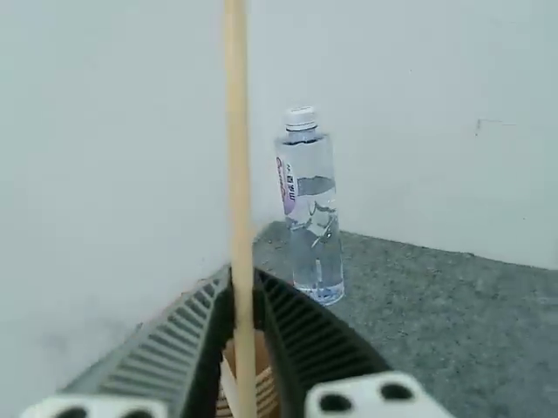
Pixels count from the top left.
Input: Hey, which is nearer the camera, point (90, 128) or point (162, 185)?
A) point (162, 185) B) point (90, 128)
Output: B
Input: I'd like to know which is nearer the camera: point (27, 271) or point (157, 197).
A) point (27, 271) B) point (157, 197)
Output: A
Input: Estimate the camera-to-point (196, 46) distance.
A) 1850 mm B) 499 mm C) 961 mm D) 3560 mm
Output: B
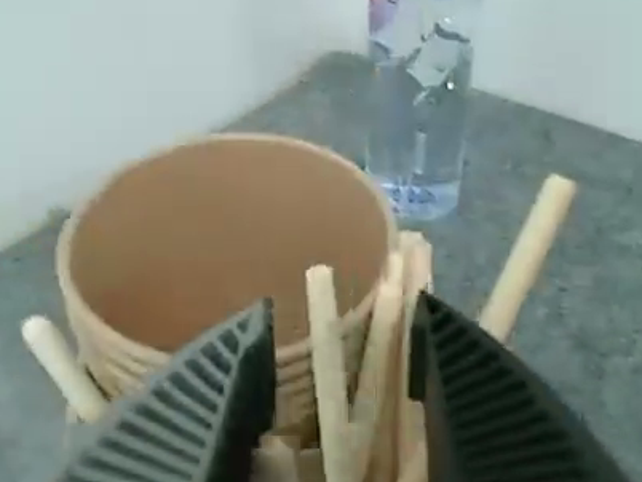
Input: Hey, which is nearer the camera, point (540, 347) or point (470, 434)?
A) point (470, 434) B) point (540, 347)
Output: A
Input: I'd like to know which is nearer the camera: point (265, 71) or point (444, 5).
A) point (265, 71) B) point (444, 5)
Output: B
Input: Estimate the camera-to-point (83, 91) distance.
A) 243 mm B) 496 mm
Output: B
